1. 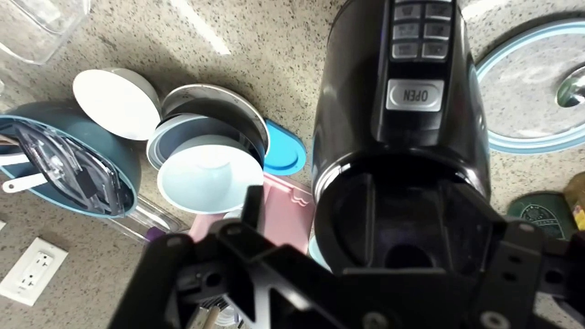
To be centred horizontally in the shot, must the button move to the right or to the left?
left
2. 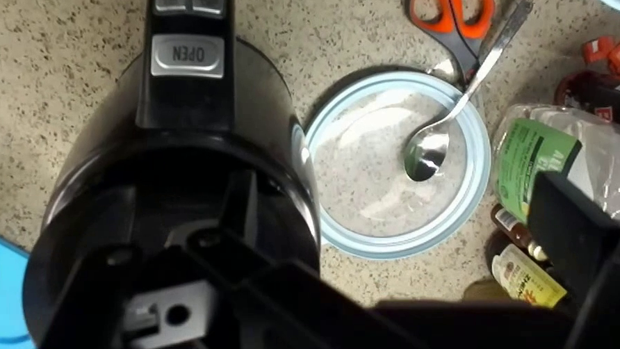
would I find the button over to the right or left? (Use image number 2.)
left
